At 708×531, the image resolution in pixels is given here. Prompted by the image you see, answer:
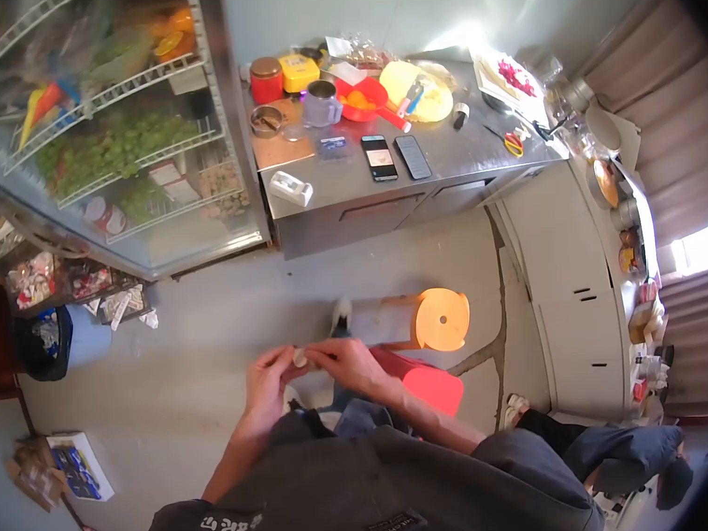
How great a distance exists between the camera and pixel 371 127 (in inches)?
35.83

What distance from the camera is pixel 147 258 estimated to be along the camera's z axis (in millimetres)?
1009

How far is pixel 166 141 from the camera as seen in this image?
508 millimetres

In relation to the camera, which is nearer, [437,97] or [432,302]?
[437,97]

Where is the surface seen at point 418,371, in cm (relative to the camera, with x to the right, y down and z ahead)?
(25.9, 41.1, 105.3)

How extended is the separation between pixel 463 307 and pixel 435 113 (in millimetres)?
788

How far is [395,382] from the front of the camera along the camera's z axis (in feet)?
1.392

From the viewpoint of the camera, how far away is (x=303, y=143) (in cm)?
79.4

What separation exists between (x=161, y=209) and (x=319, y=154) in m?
0.517

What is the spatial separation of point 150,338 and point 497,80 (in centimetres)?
201.0

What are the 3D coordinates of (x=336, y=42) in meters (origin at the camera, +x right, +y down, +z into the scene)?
(-0.037, -0.775, 0.782)

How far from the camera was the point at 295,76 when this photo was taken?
0.757 metres

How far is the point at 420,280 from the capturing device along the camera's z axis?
1.710 metres

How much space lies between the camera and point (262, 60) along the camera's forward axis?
2.204 feet

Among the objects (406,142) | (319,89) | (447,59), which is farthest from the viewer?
(447,59)

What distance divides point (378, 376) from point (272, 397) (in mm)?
170

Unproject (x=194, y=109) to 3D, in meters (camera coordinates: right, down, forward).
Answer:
(-0.834, -0.842, 1.202)

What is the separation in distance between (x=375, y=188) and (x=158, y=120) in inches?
23.74

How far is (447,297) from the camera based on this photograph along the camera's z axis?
45.29 inches

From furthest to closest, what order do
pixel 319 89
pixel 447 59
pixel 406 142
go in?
pixel 447 59 → pixel 406 142 → pixel 319 89

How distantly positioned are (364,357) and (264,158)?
611 mm

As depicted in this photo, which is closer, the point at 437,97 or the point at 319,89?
the point at 319,89

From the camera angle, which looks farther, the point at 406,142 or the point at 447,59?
the point at 447,59
